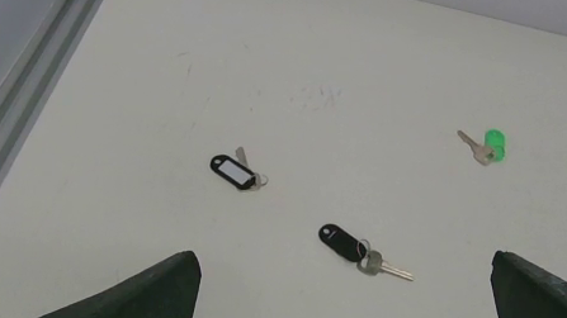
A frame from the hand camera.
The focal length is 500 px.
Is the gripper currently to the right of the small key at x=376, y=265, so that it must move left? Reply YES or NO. NO.
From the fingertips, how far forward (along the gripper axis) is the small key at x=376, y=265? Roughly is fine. 0.16 meters.
